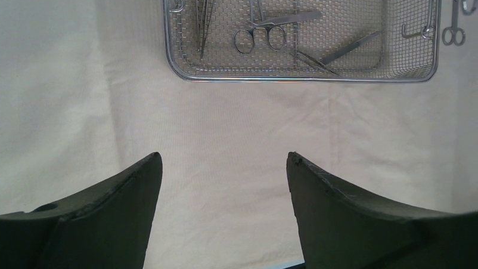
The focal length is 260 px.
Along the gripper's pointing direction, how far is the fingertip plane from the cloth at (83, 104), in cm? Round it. Approx. 11 centimetres.
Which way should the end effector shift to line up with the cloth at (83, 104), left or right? Left.
